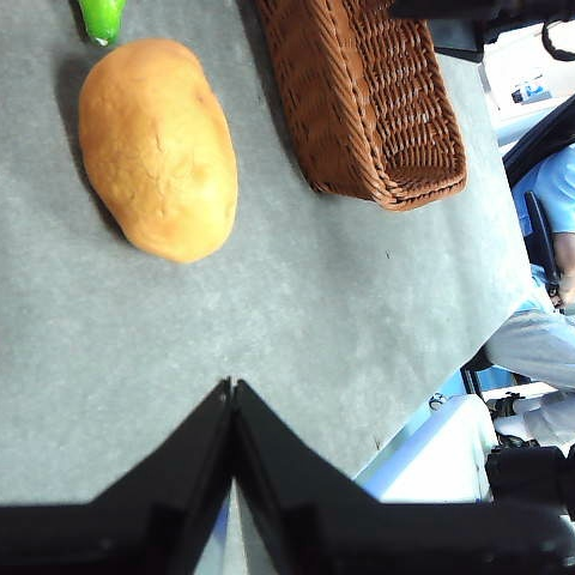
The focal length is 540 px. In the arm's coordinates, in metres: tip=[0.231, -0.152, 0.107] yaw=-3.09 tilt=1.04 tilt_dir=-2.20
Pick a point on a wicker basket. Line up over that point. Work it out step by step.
Wicker basket: pixel (405, 144)
Where the gripper would land: (33, 434)
Offset right in the picture ≈ 0.291 m
Offset up in the picture ≈ 0.263 m
Picture right, in the arm's axes = (cos(yaw), sin(yaw)) = (cos(-3.09), sin(-3.09)) = (-0.999, -0.052)
Picture up, in the arm's axes = (-sin(yaw), cos(yaw)) = (0.052, -0.999)
Move = offset right × picture right + offset up × picture up = 0.291 × (-0.999, -0.052) + 0.263 × (0.052, -0.999) = (-0.277, -0.278) m
New position = tip + move = (0.231, -0.152) + (-0.277, -0.278) = (-0.046, -0.430) m
Length of the move = √((-0.277)² + (-0.278)²) = 0.392 m
Lined up before moving (within 0.02 m)? 0.392 ≥ 0.02, so no
